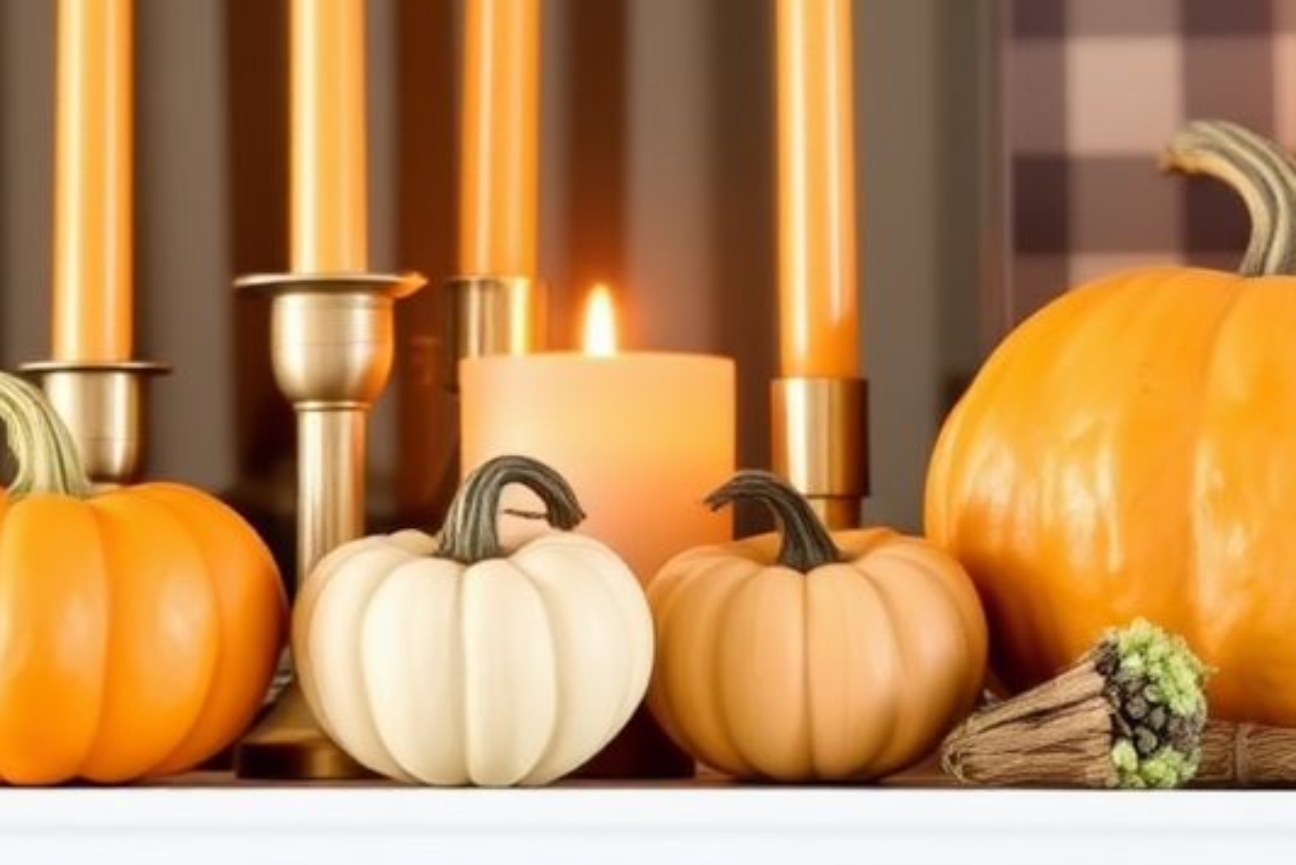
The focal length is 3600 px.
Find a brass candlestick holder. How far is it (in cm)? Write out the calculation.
Location: (327, 466)
Edge pixels: (295, 783), (342, 271)
Size in the image = √((342 - 295)² + (783 - 271)²) = 514 px
Actual size ≈ 12.8 cm
Distance = focal length × actual size / size in the image = 3600 × 12.8 / 514 = 89.6 cm
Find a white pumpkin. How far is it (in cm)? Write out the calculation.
Location: (476, 642)
Edge pixels: (298, 673), (646, 612)
Size in the image = √((646 - 298)² + (673 - 612)²) = 353 px
Actual size ≈ 8.0 cm
Distance = focal length × actual size / size in the image = 3600 × 8.0 / 353 = 81.6 cm
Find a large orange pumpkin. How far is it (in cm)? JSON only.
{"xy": [1285, 471], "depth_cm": 83.1}
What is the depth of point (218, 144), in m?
1.034
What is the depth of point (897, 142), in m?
1.044
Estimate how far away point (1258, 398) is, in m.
0.837
